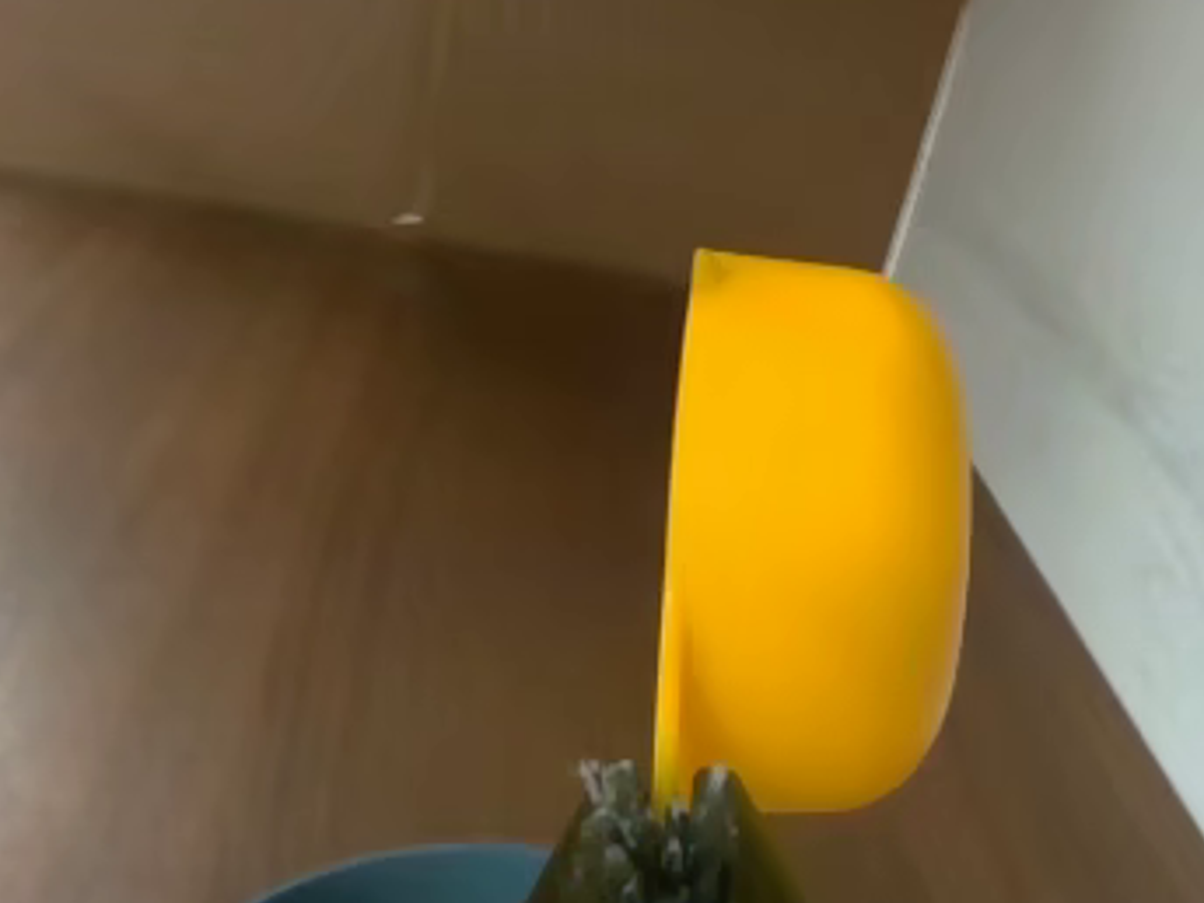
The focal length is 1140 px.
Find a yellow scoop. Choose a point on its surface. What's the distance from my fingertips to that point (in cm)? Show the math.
Where the fingertips would meet: pixel (680, 825), depth: about 9.5 cm
Yellow scoop: pixel (813, 579), depth: about 10.6 cm
Ahead = object depth - fingertip depth = 10.6 - 9.5 = 1.1 cm
Right of the fingertips: about 1.2 cm
Down from the fingertips: about -1.9 cm
Distance = sqrt(ahead^2 + right^2 + down^2) = sqrt(1.1^2 + 1.2^2 + (-1.9)^2) = 2.5 cm
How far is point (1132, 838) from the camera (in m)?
0.513
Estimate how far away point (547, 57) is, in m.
0.901
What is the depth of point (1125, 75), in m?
0.693
